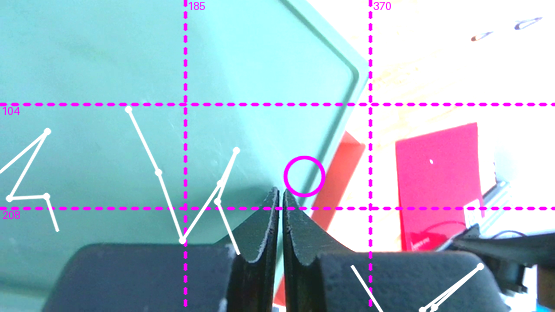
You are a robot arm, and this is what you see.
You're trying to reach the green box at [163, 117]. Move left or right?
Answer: left
